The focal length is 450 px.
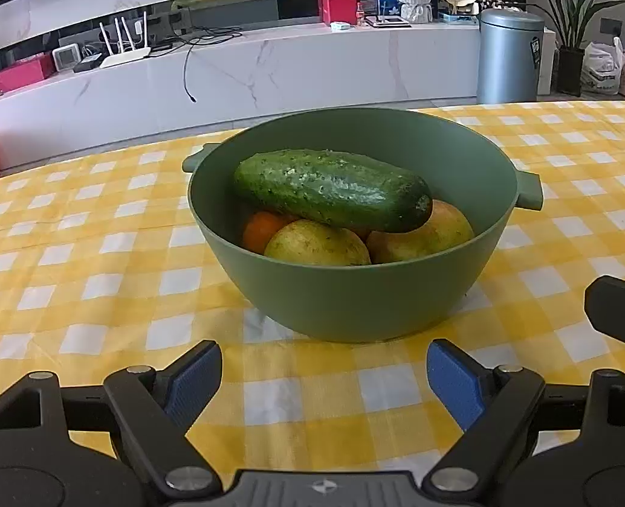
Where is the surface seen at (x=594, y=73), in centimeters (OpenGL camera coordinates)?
(129.3, 82.2, -165.7)

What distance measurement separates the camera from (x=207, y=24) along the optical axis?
5.398ft

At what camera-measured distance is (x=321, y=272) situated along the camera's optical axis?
187 mm

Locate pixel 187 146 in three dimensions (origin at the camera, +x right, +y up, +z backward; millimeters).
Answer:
(-144, 122, -496)

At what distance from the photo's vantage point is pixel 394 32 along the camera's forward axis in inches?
58.80

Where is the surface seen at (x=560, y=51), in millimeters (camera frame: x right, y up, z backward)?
(1093, 891, -1628)

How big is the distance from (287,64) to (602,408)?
1625mm

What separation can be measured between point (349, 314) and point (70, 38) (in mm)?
1920

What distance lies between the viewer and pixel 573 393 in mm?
89

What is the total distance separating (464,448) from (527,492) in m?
0.016

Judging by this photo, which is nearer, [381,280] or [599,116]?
[381,280]

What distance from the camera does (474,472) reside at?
0.202ft

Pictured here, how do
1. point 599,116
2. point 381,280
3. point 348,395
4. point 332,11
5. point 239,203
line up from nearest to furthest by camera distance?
point 381,280 → point 348,395 → point 239,203 → point 599,116 → point 332,11

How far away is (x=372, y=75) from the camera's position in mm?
1589

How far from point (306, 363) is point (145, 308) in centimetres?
11.9

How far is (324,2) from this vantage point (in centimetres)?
159.5

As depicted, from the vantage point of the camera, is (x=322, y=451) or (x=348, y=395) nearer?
(x=322, y=451)

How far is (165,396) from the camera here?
0.102 m

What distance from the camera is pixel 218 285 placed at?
0.985 feet

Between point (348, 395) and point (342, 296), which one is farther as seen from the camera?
point (348, 395)

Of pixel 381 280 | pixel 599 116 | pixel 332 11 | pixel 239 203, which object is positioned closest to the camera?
pixel 381 280

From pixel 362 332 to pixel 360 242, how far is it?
50 mm

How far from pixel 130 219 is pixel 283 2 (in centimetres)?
160.2
